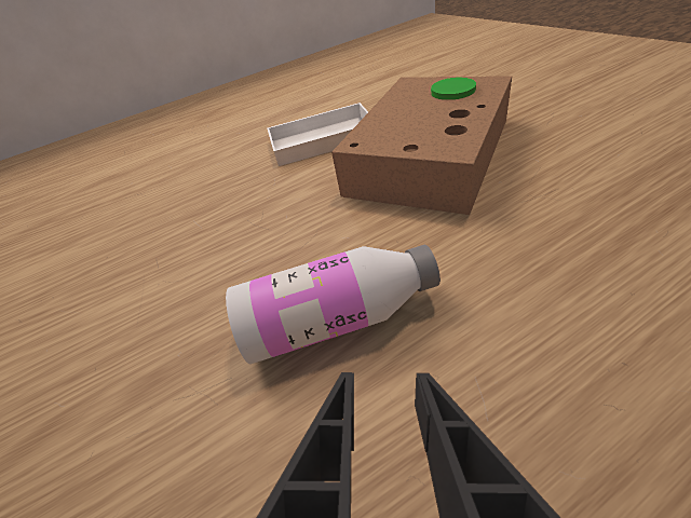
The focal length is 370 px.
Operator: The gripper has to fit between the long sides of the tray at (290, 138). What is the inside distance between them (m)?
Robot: 0.07
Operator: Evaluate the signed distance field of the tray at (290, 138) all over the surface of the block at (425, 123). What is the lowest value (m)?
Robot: 0.01
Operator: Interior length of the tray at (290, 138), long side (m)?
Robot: 0.13
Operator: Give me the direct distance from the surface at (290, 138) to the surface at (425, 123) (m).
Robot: 0.21
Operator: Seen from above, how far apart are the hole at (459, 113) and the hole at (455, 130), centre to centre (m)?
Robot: 0.03
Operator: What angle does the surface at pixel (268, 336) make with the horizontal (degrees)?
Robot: 68
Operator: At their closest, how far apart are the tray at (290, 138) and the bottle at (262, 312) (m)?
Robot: 0.23
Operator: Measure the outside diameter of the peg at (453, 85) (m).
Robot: 0.05
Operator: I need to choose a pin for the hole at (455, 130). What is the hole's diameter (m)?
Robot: 0.02
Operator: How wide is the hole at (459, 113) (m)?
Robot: 0.02
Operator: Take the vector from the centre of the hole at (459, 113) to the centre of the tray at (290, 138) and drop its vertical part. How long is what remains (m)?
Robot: 0.18
